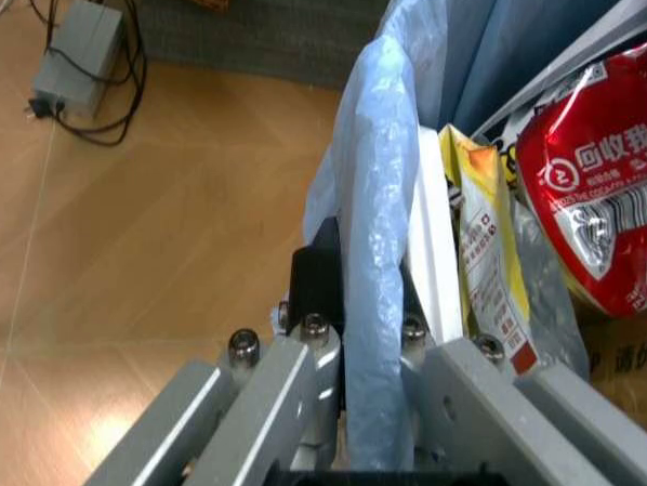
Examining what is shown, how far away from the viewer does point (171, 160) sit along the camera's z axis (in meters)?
0.875

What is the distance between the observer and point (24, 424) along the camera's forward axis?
0.636m

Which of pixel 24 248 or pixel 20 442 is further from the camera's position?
pixel 24 248

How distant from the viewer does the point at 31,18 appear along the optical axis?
896 millimetres

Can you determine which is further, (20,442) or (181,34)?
(181,34)

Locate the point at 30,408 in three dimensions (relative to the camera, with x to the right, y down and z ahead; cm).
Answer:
(-55.5, 23.5, 64.5)

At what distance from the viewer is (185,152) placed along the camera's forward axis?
892mm

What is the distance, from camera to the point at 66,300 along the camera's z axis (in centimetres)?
71.5

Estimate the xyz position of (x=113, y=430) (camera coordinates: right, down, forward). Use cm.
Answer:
(-41.2, 27.4, 67.1)

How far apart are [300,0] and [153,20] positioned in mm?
404

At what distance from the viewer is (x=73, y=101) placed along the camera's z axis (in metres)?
0.811

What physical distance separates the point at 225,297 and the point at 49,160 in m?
0.478

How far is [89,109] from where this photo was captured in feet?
2.736

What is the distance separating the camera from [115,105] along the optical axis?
0.880 meters

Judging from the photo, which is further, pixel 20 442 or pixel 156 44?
pixel 156 44

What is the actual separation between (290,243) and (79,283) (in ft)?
1.540

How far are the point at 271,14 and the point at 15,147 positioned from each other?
0.672 metres
